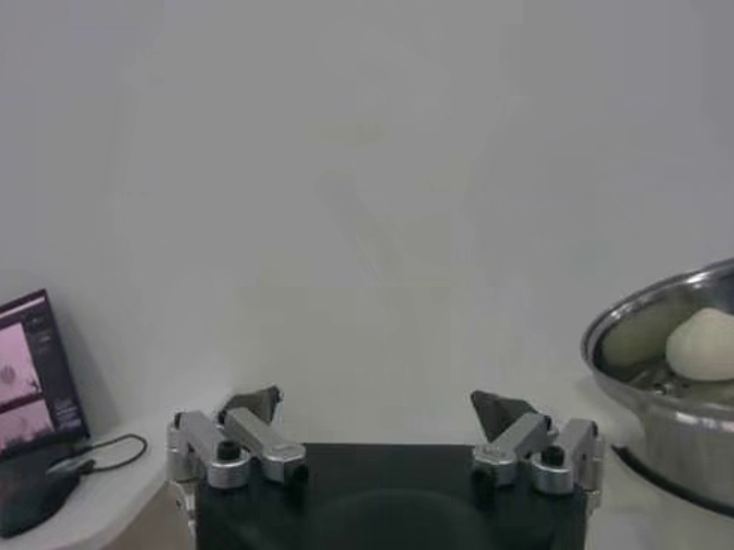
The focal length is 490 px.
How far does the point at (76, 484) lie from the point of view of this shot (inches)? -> 23.2
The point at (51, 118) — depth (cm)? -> 77.1
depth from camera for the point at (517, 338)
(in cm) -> 71.4
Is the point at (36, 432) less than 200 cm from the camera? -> Yes
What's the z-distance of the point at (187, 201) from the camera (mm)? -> 757
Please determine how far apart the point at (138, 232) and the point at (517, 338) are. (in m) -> 0.608
